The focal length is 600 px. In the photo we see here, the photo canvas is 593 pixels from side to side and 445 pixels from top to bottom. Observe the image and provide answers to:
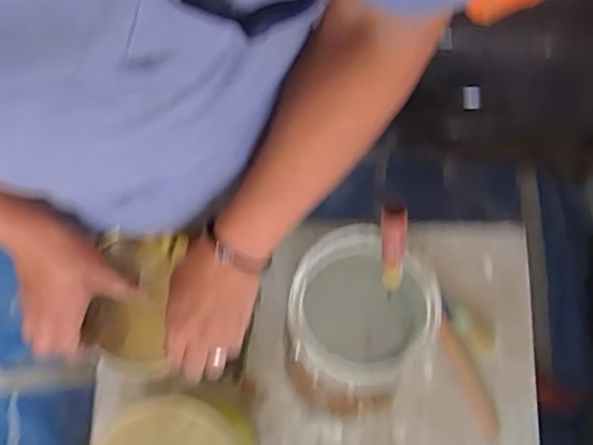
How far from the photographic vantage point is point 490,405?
2.640ft

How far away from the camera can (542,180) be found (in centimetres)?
133.5

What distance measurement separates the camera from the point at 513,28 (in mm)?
1412

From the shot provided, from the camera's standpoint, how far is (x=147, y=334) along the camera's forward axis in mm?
641

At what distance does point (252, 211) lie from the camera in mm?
496

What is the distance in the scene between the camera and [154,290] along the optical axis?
2.139ft

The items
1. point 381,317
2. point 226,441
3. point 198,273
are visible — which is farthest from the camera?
point 381,317

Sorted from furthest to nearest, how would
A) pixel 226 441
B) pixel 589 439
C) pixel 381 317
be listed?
pixel 589 439
pixel 381 317
pixel 226 441

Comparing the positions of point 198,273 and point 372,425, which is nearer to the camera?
point 198,273

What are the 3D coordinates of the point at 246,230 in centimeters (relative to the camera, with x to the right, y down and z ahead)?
(-4.2, 0.7, 50.5)

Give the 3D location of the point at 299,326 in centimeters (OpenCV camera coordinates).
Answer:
(0.3, 11.3, 64.4)

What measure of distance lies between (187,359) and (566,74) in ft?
3.672

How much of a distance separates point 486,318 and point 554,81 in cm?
73.9

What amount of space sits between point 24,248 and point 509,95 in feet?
3.864

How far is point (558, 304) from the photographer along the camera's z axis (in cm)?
133.2

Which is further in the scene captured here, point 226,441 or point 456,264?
point 456,264

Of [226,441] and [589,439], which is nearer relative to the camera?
[226,441]

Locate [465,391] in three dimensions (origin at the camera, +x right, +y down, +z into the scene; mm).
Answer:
(230, 231, 809)

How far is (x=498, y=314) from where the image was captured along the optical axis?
833 mm

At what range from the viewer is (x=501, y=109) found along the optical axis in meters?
1.398

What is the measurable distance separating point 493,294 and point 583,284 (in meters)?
0.577

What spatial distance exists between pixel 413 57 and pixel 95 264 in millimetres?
351

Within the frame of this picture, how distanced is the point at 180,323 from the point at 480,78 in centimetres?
110.7
